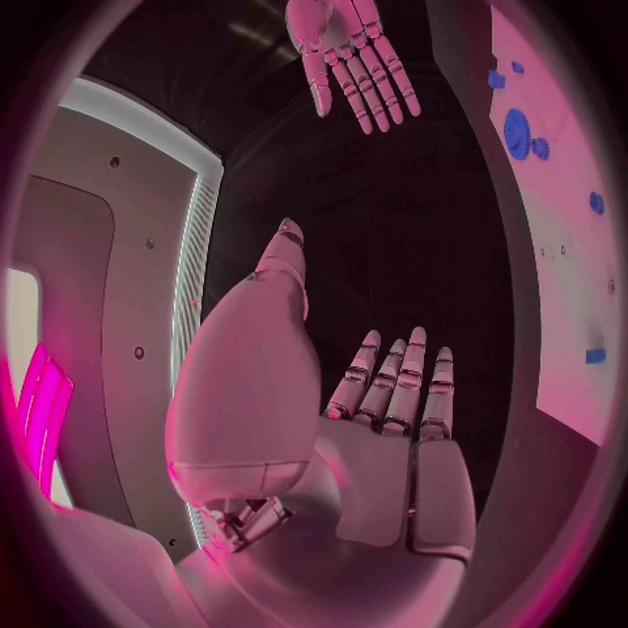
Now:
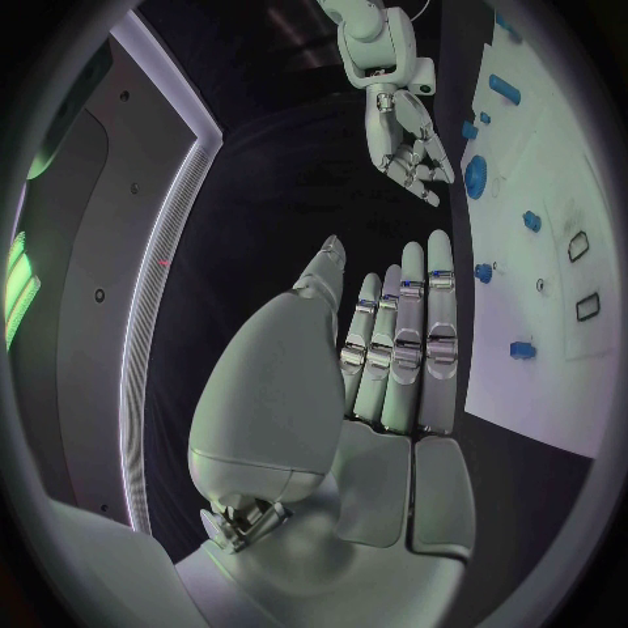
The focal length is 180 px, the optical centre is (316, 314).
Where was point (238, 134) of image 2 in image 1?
[236, 154]
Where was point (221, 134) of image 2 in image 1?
[220, 160]
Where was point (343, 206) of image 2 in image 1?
[361, 196]
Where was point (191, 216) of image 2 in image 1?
[211, 250]
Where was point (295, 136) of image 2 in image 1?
[292, 136]
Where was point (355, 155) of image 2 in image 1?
[360, 134]
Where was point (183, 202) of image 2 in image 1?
[200, 238]
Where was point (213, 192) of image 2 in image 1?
[226, 221]
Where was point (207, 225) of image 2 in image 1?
[227, 255]
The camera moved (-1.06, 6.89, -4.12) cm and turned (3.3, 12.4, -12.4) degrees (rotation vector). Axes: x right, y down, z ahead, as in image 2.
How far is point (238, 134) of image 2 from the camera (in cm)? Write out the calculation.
In image 1: (236, 154)
Lens distortion: too large to triangulate
Estimated depth ≈ 105.5 cm
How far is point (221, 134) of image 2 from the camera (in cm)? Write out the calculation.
In image 1: (220, 160)
Lens distortion: too large to triangulate
Estimated depth ≈ 113.1 cm
